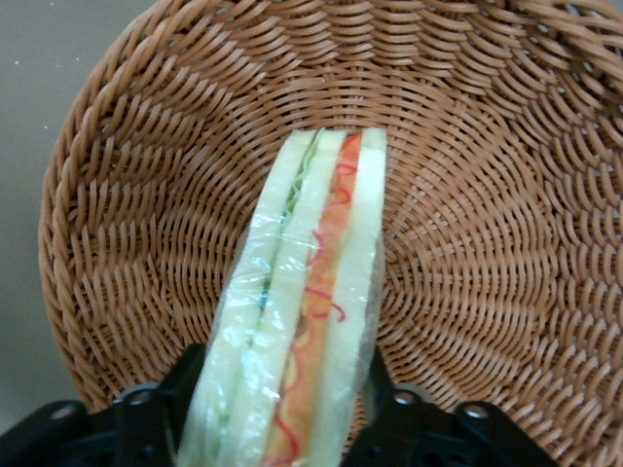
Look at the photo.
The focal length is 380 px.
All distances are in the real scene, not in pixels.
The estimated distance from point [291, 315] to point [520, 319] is 14.0 cm.
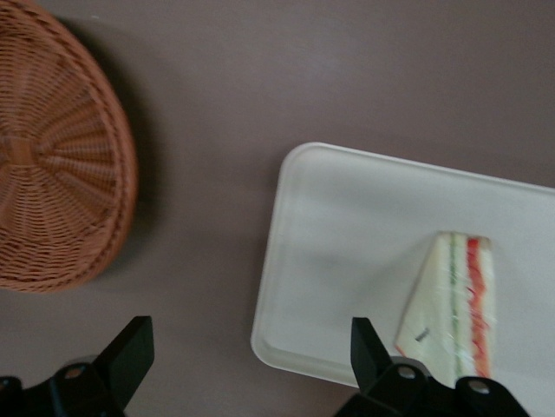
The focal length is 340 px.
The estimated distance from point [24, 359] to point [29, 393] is 48.5 cm.
